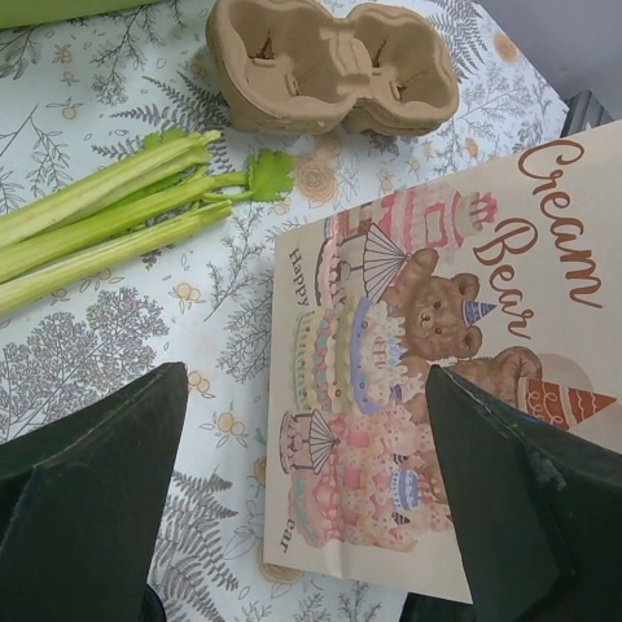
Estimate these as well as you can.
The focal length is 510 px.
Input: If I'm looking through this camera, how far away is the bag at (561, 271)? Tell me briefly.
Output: 22.2 cm or so.
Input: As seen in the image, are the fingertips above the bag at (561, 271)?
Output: No.
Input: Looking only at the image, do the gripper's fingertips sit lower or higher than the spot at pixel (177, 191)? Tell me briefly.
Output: In the image, the gripper's fingertips appear lower than the spot at pixel (177, 191).
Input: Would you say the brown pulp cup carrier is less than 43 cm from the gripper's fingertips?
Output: yes
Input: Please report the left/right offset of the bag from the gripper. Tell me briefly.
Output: About 11.1 cm to the right, I think.
